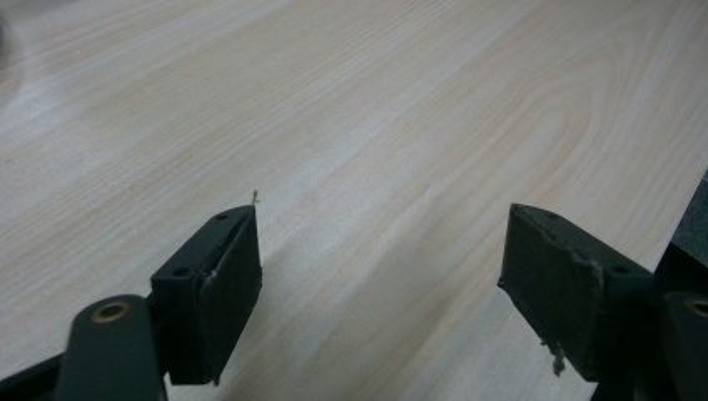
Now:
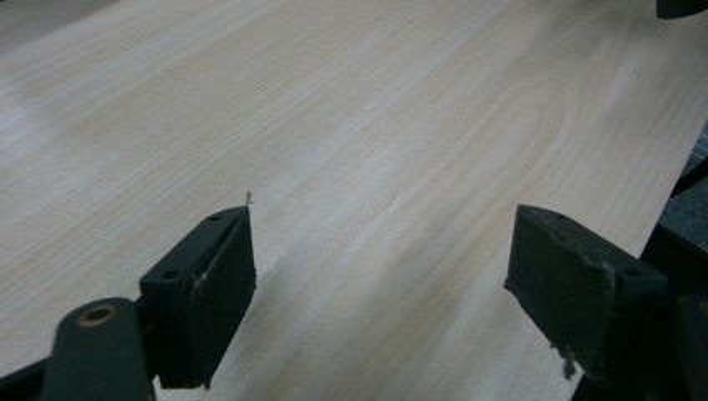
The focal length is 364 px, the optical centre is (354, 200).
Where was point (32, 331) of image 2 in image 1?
[70, 301]
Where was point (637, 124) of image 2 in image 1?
[659, 131]
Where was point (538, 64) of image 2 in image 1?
[566, 66]
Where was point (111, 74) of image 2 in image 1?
[144, 48]
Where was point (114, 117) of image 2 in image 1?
[148, 92]
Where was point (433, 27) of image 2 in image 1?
[464, 23]
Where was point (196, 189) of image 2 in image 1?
[231, 169]
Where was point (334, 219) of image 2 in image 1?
[369, 207]
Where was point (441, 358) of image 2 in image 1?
[472, 347]
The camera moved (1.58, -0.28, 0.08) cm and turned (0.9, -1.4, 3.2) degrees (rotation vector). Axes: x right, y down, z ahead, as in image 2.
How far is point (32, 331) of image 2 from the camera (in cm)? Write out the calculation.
In image 1: (70, 301)
Lens distortion: small
Without the rotation = (70, 301) rotated by (-0.9, 1.4, -3.2) degrees = (89, 321)
Parallax in x = 89 - 32 = 57 px
Pixels from centre = 89 - 354 = -265 px
Depth = (focal length * move right - pixels from centre * move ahead) / parallax = (364 * 1.58 - (-265) * 0.08) / 57 = (575.12 - (-21.2)) / 57 = 596.32 / 57 = 10.5 cm
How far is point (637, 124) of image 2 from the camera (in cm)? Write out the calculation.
In image 1: (659, 131)
Lens distortion: small
Without the rotation = (659, 131) rotated by (-0.9, 1.4, -3.2) degrees = (669, 118)
Parallax in x = 669 - 637 = 32 px
Pixels from centre = 669 - 354 = 315 px
Depth = (focal length * move right - pixels from centre * move ahead) / parallax = (364 * 1.58 - 315 * 0.08) / 32 = (575.12 - 25.2) / 32 = 549.92 / 32 = 17.2 cm
